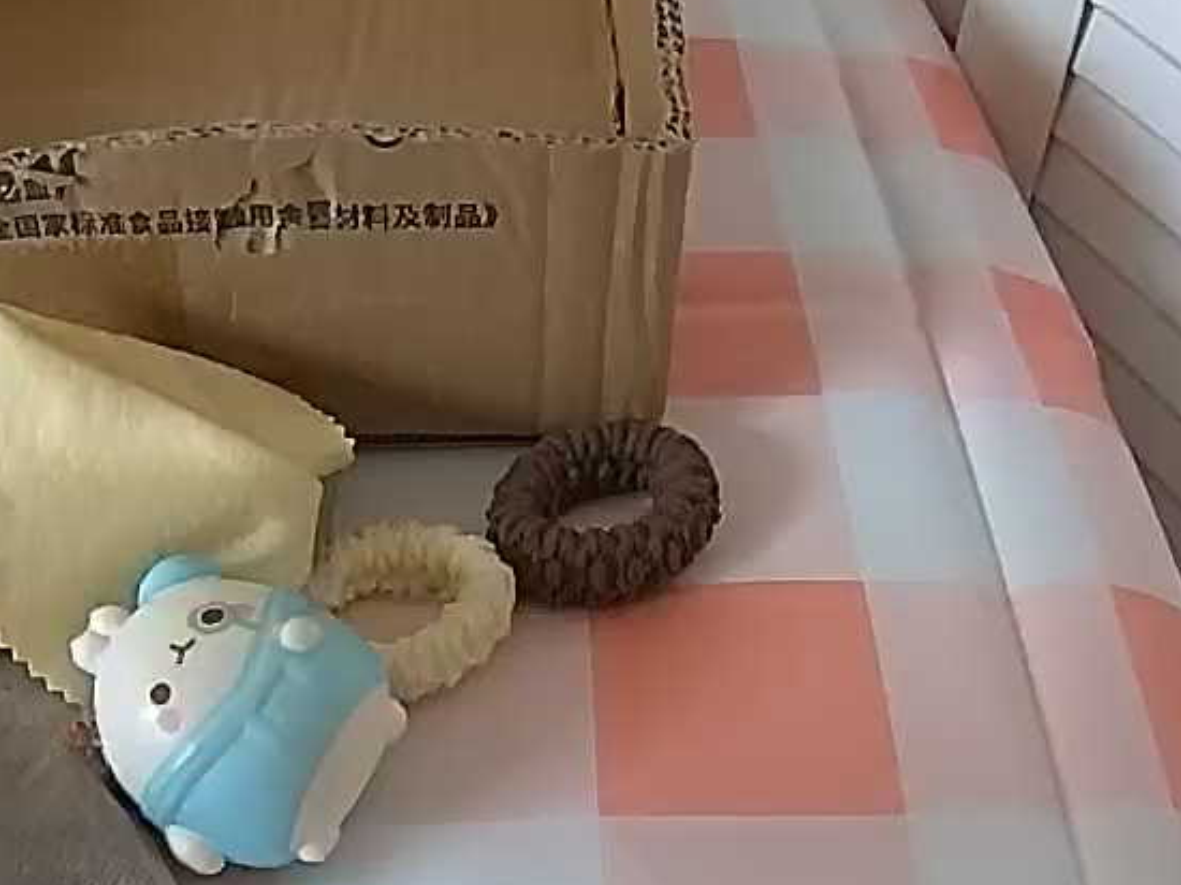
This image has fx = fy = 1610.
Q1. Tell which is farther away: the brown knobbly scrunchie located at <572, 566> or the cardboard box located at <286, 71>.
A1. cardboard box

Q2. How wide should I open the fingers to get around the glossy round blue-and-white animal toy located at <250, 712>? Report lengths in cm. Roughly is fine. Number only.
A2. 5

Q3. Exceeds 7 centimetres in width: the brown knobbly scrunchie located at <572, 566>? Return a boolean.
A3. false

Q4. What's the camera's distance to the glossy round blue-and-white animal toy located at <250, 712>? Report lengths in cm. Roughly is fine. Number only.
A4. 25

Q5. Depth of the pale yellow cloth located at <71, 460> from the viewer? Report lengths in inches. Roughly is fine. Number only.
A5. 11

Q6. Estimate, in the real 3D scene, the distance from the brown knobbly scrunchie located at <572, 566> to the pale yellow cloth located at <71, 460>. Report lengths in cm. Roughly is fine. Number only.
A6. 10

